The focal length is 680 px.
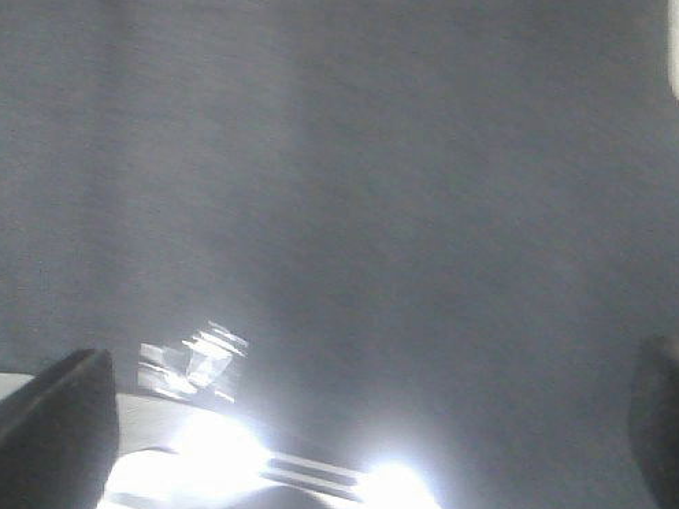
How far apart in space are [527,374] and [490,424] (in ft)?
0.12

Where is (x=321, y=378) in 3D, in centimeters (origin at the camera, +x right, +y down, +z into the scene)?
(-1.1, 7.4, 41.9)

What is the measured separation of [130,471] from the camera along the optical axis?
1.477 ft

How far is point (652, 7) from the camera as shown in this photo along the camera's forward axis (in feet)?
1.24

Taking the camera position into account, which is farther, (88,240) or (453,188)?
(88,240)

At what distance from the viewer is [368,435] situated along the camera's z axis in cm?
40.8

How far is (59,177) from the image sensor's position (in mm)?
483

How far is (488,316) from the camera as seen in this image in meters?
0.39

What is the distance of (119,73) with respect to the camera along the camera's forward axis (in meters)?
0.47

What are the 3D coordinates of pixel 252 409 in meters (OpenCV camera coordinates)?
(-0.053, 0.095, 0.430)

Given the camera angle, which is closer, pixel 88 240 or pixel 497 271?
pixel 497 271

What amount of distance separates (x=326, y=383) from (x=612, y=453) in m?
0.16

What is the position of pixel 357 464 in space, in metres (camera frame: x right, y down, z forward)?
(0.011, 0.122, 0.409)

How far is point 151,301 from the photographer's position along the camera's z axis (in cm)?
45.6

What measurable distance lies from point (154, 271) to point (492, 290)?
219 mm

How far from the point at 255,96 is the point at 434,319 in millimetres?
185

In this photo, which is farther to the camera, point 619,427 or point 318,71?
point 318,71

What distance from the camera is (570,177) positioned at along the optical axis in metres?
0.38

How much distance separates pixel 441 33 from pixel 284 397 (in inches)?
9.54

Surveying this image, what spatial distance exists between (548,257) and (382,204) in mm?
102

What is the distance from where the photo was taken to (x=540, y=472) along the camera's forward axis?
14.91 inches
